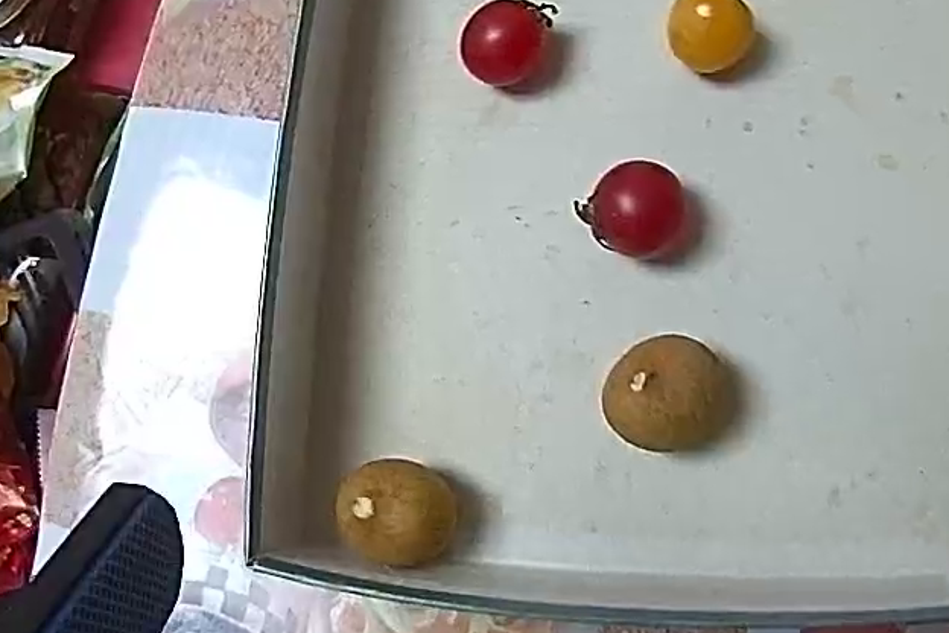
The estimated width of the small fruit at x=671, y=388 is 0.030 metres.
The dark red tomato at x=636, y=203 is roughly 0.023 metres across.
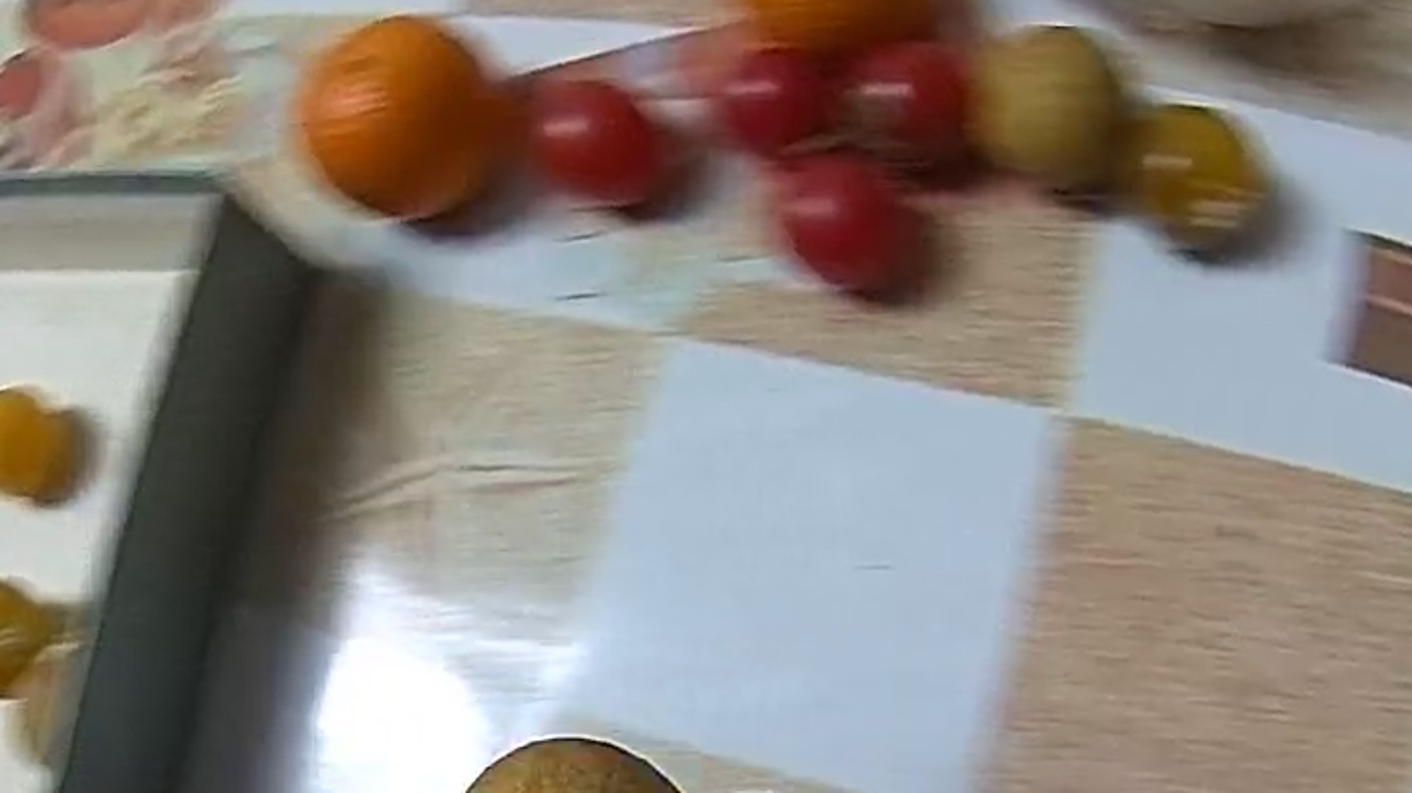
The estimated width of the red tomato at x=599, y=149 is 0.023 metres.
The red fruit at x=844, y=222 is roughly 0.022 metres across.
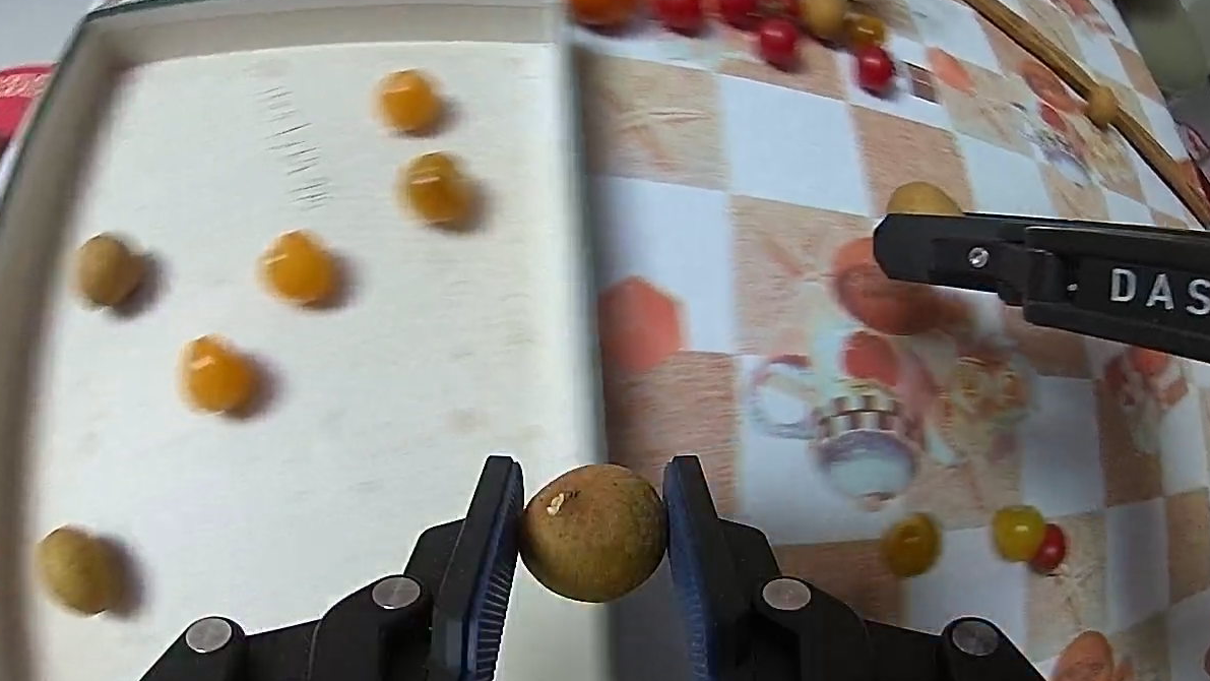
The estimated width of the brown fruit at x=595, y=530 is 0.026 metres.
